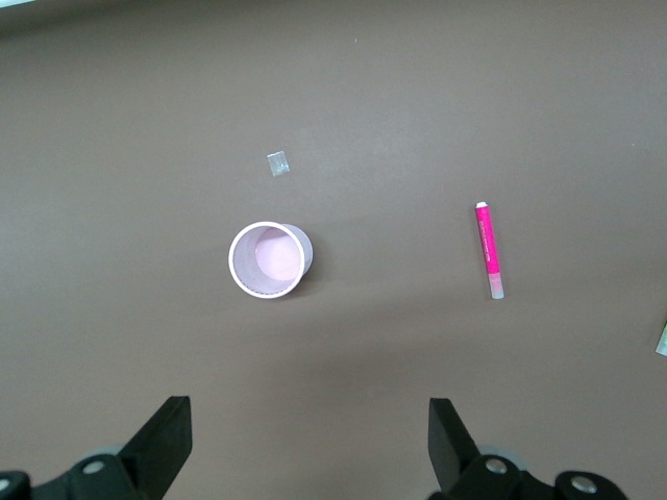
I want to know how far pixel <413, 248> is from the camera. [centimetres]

54.8 centimetres

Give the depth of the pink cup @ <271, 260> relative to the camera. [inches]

21.2 inches

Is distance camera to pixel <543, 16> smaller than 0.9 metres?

yes

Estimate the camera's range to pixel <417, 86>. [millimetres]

522 millimetres

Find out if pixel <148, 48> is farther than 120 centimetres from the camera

no

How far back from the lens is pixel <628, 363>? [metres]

0.548 metres

